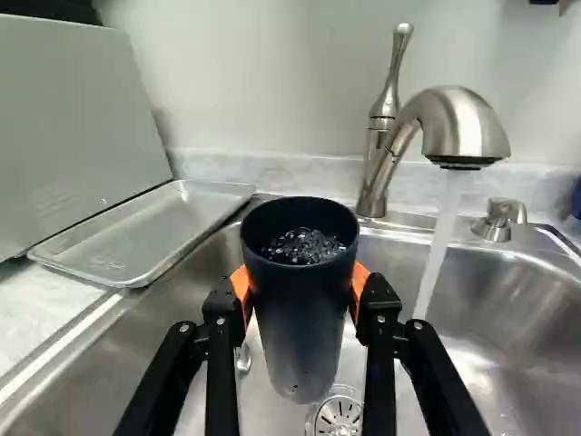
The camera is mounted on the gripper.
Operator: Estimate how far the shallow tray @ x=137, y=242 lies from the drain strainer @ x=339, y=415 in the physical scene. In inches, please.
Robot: It's about 17.2 inches.
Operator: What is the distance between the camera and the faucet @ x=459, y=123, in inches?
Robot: 5.7 inches, roughly.
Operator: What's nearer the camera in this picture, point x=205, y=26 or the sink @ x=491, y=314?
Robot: The sink @ x=491, y=314 is closer.
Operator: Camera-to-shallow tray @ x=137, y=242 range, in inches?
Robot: Around 14.8 inches.
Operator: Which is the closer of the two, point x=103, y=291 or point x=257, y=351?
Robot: Point x=103, y=291 is nearer.
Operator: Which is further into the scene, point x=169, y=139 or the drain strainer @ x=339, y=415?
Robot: Farther: point x=169, y=139
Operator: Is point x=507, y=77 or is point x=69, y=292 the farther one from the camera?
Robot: Point x=507, y=77 sits farther back.
